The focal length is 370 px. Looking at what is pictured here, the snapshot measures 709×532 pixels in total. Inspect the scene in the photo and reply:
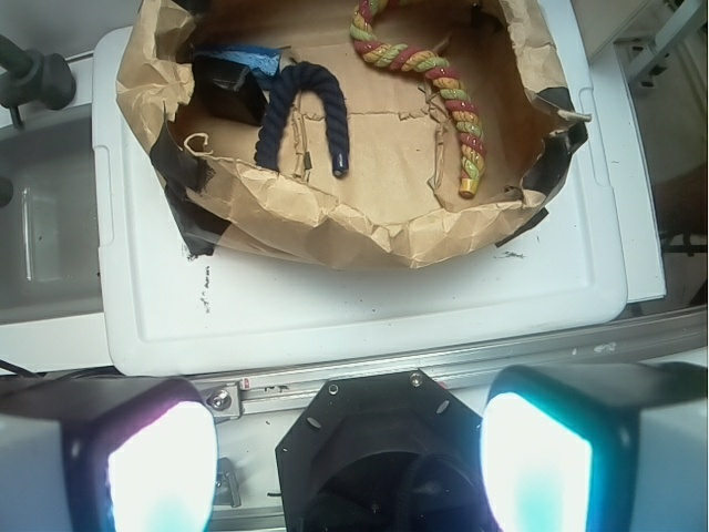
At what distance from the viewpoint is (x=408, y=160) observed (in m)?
0.278

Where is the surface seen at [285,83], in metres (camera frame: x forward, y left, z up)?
(0.269, 0.039, 0.140)

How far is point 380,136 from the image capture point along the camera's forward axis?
0.279m

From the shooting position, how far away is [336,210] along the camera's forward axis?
0.568 ft

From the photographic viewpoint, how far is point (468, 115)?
268 millimetres

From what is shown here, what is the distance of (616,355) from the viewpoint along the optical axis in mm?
284

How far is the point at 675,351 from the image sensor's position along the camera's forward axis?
0.937ft

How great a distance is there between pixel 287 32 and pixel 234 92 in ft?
0.275

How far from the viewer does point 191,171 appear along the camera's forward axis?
7.10 inches

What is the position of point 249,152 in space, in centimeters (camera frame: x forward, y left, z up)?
(27.7, 6.6, 9.1)

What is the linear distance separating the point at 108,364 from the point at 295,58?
0.961 feet

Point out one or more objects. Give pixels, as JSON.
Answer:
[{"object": "blue rope", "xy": [302, 78]}, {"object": "white lid", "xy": [366, 298]}]

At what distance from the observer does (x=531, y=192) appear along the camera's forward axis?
0.590ft
